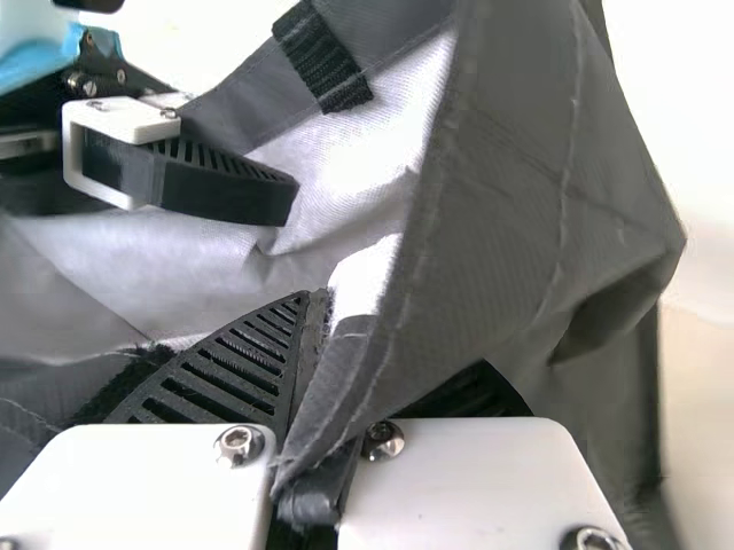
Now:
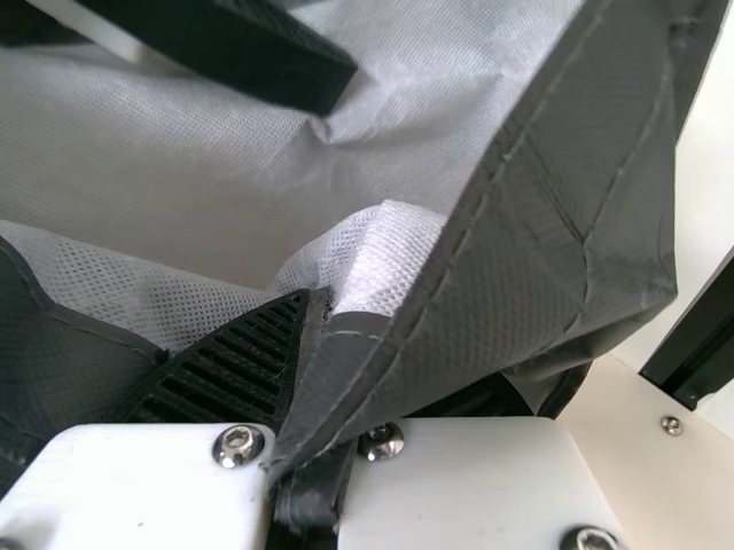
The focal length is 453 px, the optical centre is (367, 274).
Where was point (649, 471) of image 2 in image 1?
out of view
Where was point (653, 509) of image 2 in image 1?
out of view
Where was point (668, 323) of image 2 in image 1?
out of view
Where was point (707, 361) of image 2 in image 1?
out of view
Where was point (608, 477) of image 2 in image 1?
out of view
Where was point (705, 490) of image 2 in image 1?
out of view
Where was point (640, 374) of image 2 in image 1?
out of view
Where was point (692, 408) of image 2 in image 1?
out of view
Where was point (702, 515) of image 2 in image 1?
out of view
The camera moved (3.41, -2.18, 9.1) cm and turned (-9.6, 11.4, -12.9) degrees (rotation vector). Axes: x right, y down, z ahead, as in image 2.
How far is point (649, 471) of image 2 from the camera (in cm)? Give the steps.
In image 1: out of view, so can't triangulate
Depth ≈ 29.3 cm
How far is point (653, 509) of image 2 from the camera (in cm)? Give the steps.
In image 1: out of view, so can't triangulate
Depth ≈ 28.0 cm
